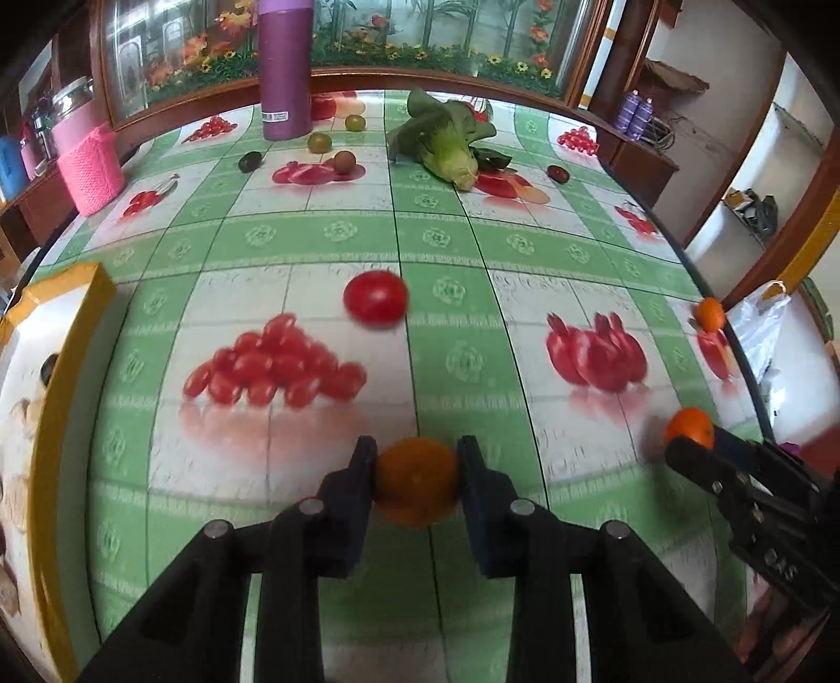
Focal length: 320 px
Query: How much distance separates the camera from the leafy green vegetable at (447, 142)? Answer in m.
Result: 0.238 metres or so.
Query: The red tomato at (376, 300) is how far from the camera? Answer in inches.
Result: Close to 5.9 inches.
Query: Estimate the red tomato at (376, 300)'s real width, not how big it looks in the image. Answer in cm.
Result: 3.2 centimetres or so.
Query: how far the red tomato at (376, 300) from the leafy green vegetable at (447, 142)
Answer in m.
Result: 0.194 metres or so.
